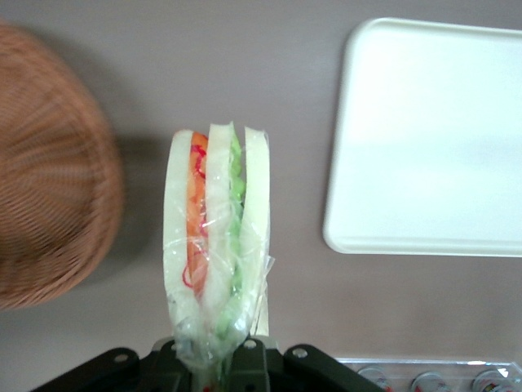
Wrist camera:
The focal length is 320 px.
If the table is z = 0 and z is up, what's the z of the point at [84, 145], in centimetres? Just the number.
2.1
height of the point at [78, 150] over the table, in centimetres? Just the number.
2.0
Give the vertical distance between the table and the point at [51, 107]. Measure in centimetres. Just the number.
2.1
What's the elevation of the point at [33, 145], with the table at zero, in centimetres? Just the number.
1.6
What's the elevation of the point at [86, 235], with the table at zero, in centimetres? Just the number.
3.7
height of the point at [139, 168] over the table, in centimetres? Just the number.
0.0
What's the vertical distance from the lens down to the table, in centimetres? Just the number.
36.9
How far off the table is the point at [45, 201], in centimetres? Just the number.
1.5
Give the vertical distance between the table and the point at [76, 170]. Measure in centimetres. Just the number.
1.8
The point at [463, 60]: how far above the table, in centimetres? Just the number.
0.0
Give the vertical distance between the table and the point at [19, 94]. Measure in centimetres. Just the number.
1.9
